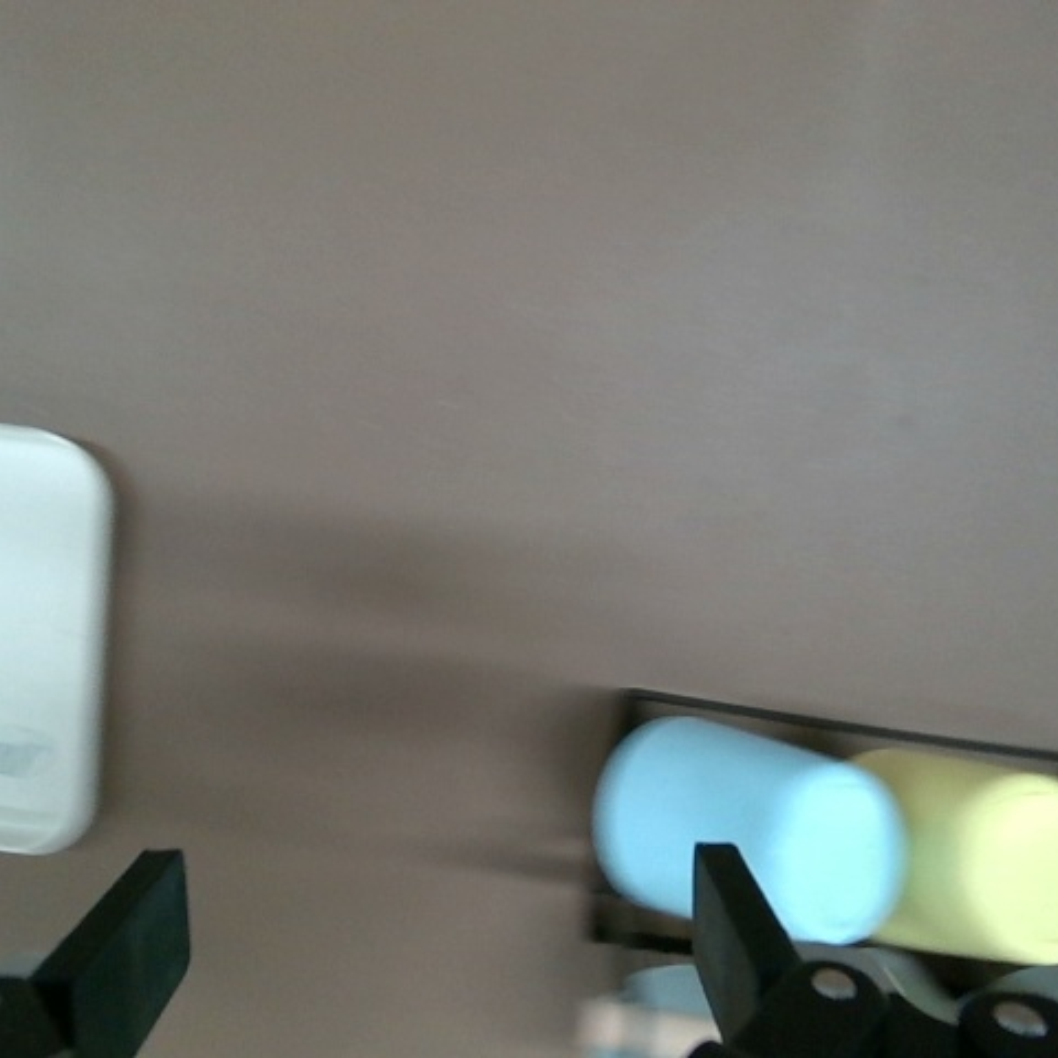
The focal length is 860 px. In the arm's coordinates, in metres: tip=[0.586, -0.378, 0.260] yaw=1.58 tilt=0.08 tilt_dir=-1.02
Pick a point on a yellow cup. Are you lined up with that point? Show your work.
Yellow cup: pixel (1017, 860)
Going straight down, the gripper lands at: (513, 596)
Error right in the picture ~ 0.168 m
Error up in the picture ~ -0.058 m
Picture right, in the arm's axes = (cos(yaw), sin(yaw)) = (cos(1.58), sin(1.58)) = (-0.009, 1.000)
Picture up, in the arm's axes = (-sin(yaw), cos(yaw)) = (-1.000, -0.009)
Move = error right * picture right + error up * picture up = 0.168 * (-0.009, 1.000) + (-0.058) * (-1.000, -0.009) = (0.056, 0.169) m
Target = tip + move = (0.586, -0.378) + (0.056, 0.169) = (0.642, -0.209) m
Length of the move = sqrt(0.056**2 + 0.169**2) = 0.178 m
Lined up (within 0.02 m)? 0.178 >= 0.02, so no
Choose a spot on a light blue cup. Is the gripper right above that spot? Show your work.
Light blue cup: pixel (812, 821)
Going straight down, the gripper lands at: (513, 596)
Error right in the picture ~ 0.104 m
Error up in the picture ~ -0.045 m
Picture right, in the arm's axes = (cos(yaw), sin(yaw)) = (cos(1.58), sin(1.58)) = (-0.009, 1.000)
Picture up, in the arm's axes = (-sin(yaw), cos(yaw)) = (-1.000, -0.009)
Move = error right * picture right + error up * picture up = 0.104 * (-0.009, 1.000) + (-0.045) * (-1.000, -0.009) = (0.044, 0.104) m
Target = tip + move = (0.586, -0.378) + (0.044, 0.104) = (0.630, -0.274) m
Length of the move = sqrt(0.044**2 + 0.104**2) = 0.113 m
Lined up (within 0.02 m)? 0.113 >= 0.02, so no
